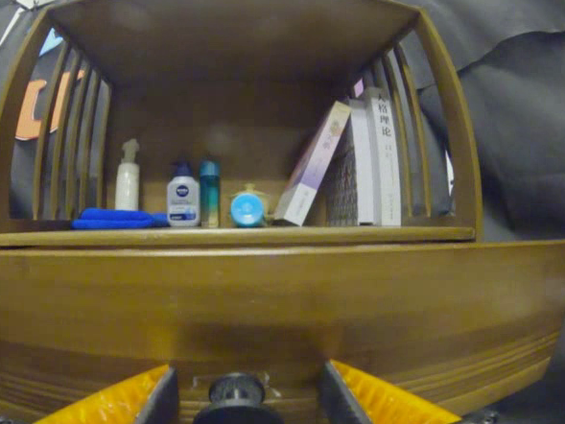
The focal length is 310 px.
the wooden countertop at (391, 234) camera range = 0.28 meters
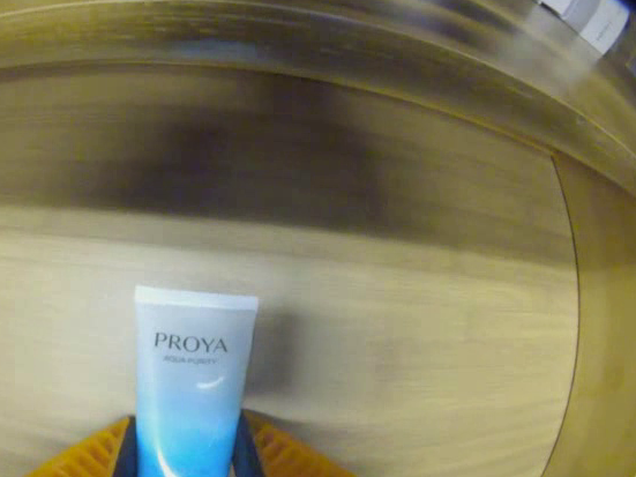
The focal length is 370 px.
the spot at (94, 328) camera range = 0.12 meters
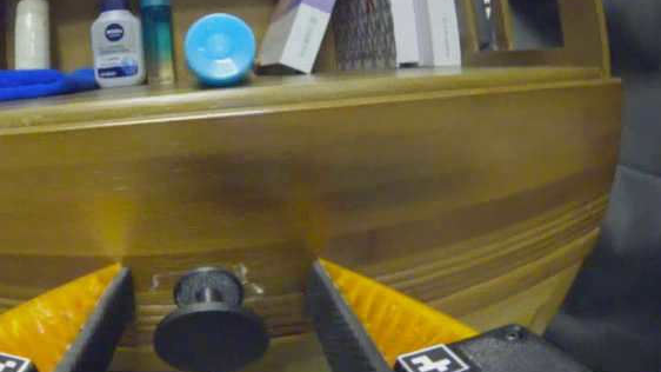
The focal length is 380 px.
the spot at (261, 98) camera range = 0.13 meters
